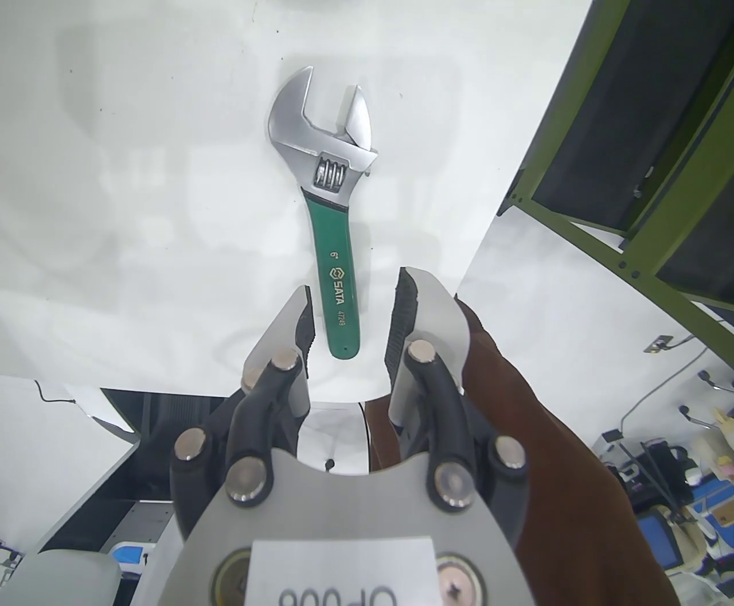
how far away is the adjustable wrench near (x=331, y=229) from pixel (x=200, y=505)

10.5 cm

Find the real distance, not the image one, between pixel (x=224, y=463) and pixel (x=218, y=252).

10.1 cm

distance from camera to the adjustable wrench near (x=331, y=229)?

12.6 cm

